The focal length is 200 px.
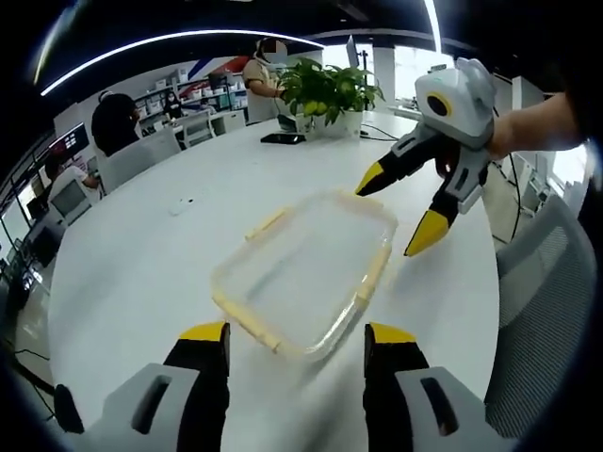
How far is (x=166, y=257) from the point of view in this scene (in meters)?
0.26

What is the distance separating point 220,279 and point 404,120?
1.69m

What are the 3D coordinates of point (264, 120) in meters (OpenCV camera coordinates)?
(-0.284, -0.929, 1.436)

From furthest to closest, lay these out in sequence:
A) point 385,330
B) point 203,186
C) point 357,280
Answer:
point 203,186 → point 357,280 → point 385,330

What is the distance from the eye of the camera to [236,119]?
280.2 cm

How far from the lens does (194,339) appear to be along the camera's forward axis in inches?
3.01

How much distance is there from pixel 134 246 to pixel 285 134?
648mm

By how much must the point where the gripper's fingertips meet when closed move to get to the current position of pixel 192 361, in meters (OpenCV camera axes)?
(-0.040, 0.001, -0.064)

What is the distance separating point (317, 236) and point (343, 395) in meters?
0.20

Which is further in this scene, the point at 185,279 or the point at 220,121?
the point at 220,121

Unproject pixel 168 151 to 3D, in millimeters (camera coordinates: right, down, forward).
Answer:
(-659, -413, 785)

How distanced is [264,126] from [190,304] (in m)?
1.02

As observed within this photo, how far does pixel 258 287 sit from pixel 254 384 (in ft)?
0.36

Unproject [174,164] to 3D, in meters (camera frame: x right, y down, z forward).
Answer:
(-0.492, -0.272, 0.646)

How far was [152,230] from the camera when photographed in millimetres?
320

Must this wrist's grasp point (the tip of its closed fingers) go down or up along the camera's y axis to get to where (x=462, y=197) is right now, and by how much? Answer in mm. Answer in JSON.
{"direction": "up", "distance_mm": 81}

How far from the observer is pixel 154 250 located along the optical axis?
276 millimetres

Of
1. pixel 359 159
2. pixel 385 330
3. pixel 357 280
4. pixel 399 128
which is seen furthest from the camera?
pixel 399 128

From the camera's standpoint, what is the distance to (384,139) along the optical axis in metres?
0.68

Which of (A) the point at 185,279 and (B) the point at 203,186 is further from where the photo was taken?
(B) the point at 203,186

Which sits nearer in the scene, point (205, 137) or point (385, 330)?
point (385, 330)

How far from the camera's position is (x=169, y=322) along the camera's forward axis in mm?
180

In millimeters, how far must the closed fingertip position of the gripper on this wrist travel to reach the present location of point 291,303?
80

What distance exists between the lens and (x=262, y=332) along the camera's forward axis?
114 millimetres

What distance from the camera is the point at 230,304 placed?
0.13 m

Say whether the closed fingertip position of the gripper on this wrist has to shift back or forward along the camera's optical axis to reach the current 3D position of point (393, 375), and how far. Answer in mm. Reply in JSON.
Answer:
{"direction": "back", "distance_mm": 71}

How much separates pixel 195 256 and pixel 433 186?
50.6cm
